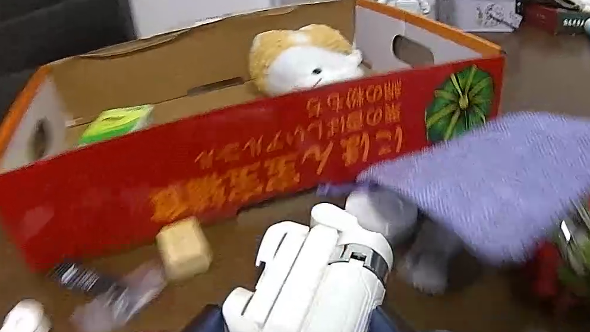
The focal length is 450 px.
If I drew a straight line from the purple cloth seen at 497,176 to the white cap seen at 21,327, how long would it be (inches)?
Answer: 9 in.
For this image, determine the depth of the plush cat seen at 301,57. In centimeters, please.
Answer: 33 cm.
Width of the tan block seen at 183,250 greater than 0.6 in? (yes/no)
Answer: Yes.
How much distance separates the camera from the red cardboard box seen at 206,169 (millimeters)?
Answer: 227 mm.
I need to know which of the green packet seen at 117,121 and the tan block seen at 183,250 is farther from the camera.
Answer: The green packet.
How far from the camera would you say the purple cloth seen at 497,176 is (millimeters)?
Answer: 173 mm.
